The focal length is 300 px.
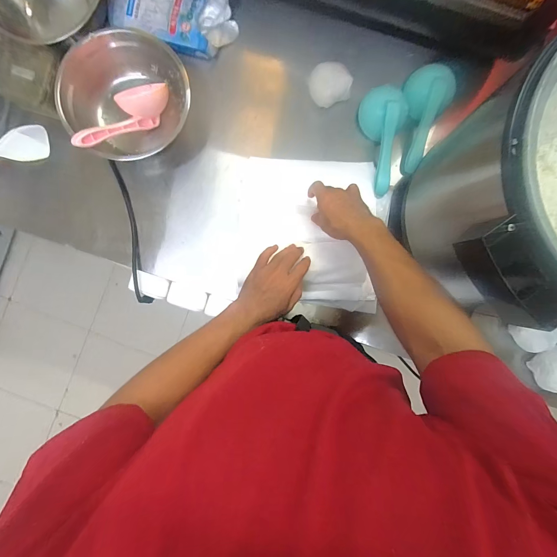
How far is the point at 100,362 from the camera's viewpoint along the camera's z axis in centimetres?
136.7

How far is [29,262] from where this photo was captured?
1.35 m

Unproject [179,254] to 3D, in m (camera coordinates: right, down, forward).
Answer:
(-0.206, -0.051, 0.618)

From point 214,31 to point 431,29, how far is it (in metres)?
0.42

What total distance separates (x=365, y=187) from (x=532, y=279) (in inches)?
14.19

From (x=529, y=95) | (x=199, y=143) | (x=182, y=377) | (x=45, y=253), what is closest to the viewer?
(x=529, y=95)

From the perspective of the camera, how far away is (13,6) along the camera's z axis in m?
0.56

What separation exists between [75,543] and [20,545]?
0.148 ft

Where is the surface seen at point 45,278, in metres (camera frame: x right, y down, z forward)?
(-1.075, -0.001, 1.365)

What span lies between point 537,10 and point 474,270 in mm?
445

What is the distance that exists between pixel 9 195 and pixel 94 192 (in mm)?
176

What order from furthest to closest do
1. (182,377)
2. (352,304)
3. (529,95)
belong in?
(352,304)
(182,377)
(529,95)

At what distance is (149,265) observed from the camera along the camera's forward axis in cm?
60.8

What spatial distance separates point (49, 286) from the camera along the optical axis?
1377mm

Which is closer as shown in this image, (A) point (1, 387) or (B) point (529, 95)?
(B) point (529, 95)

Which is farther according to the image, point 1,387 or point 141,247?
point 1,387

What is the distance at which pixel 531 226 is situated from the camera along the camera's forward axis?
299mm

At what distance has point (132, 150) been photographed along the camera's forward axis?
608 mm

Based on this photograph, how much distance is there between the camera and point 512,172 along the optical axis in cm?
30.5

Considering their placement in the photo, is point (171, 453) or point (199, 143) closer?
point (171, 453)

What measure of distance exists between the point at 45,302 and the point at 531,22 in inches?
71.76

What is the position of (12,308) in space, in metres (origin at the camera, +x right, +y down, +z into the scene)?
(-1.208, 0.134, 1.345)

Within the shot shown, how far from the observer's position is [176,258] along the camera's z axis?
2.024ft
